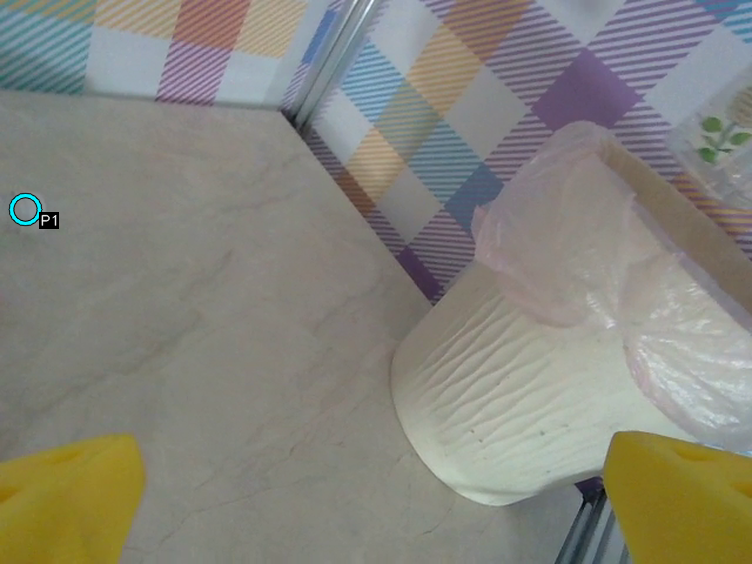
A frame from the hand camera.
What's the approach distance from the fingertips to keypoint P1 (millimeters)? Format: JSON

{"answer_mm": 272}

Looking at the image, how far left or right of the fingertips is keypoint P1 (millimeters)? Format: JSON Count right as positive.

{"right_mm": -264}

